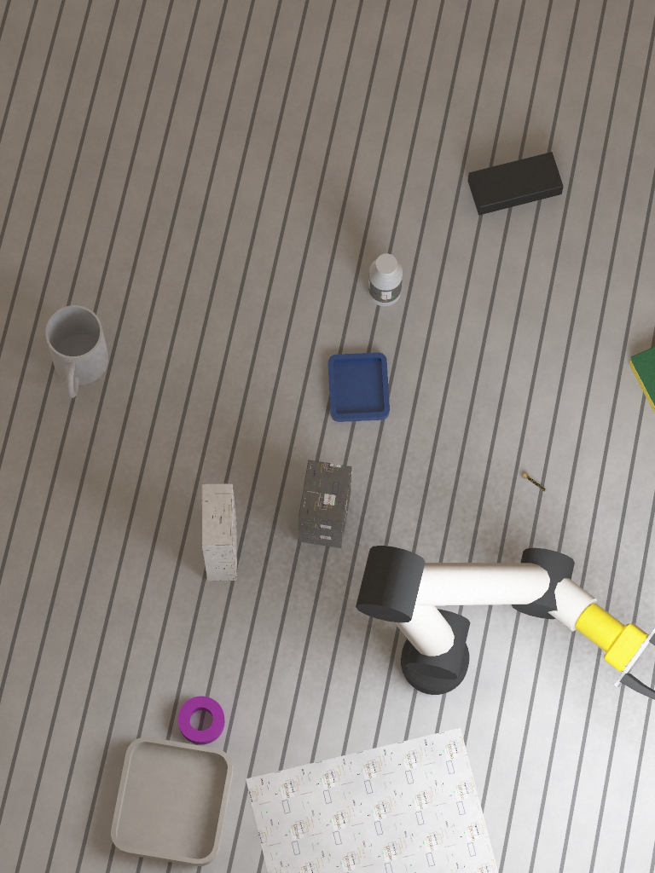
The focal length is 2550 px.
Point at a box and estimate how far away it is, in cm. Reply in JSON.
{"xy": [324, 504], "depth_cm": 340.8}
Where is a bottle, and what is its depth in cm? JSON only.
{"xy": [385, 280], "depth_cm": 354.7}
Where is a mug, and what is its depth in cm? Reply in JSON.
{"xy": [77, 346], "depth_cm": 360.2}
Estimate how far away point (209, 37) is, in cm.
375.4
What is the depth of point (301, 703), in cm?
345.1
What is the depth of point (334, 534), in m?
3.46
